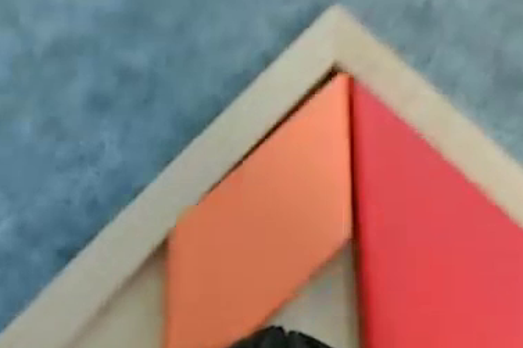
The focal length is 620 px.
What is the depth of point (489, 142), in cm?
13.0
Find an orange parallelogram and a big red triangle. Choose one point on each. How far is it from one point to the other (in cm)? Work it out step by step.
Orange parallelogram: pixel (260, 228), depth ≈ 12.0 cm
Big red triangle: pixel (476, 268), depth ≈ 12.4 cm
Offset across the image ≈ 4.3 cm
Depth offset = 12.4 - 12.0 = 0.4 cm
Total distance = √(offset across the image² + depth offset²) = √(4.3² + 0.4²) = 4.3 cm
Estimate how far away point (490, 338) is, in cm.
12.2
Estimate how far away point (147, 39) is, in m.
0.134
